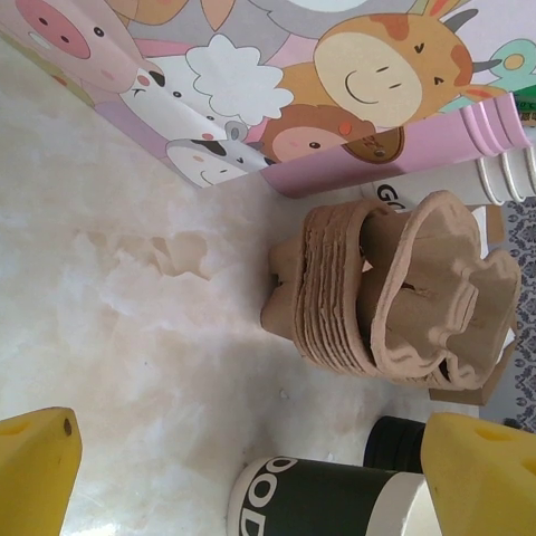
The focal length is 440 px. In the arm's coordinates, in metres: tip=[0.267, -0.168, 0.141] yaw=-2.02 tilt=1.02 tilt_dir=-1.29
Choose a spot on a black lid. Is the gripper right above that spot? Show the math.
Black lid: pixel (398, 443)
Spot straight below the gripper: (7, 386)
Offset right in the picture ≈ 0.314 m
Offset up in the picture ≈ -0.071 m
Picture right, in the arm's axes = (cos(yaw), sin(yaw)) = (cos(-2.02), sin(-2.02)) = (-0.434, -0.901)
Picture up, in the arm's axes = (-sin(yaw), cos(yaw)) = (0.901, -0.434)
Move = offset right × picture right + offset up × picture up = 0.314 × (-0.434, -0.901) + (-0.071) × (0.901, -0.434) = (-0.200, -0.252) m
Target = tip + move = (0.267, -0.168) + (-0.200, -0.252) = (0.067, -0.420) m
Distance to move = √((-0.200)² + (-0.252)²) = 0.322 m
Lined up (within 0.02 m)? 0.322 ≥ 0.02, so no
